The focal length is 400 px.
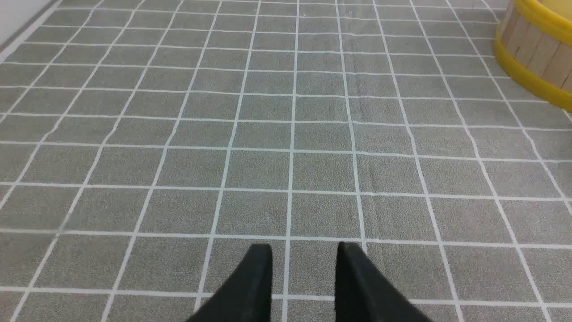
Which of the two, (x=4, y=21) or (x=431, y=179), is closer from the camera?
(x=431, y=179)

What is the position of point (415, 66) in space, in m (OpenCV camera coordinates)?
(0.130, -0.102, 0.413)

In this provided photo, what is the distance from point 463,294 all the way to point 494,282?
0.022 metres

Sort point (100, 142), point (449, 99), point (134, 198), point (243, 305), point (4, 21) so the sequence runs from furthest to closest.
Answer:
point (4, 21) → point (449, 99) → point (100, 142) → point (134, 198) → point (243, 305)

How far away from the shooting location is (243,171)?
0.301 metres

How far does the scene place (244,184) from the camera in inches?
11.48

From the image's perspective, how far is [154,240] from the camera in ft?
0.838

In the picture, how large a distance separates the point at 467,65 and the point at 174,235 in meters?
0.333

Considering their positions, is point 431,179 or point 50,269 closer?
point 50,269

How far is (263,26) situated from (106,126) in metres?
0.223

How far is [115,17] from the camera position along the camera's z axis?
18.81 inches

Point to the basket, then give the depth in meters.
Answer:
(536, 54), 0.368 meters

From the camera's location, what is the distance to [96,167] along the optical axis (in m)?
0.301

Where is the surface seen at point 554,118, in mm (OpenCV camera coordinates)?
(232, -42, 353)

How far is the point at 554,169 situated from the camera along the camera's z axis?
30.7 cm

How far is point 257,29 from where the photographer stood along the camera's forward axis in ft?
1.518

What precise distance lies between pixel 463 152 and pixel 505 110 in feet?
0.258

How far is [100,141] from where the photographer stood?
322 millimetres
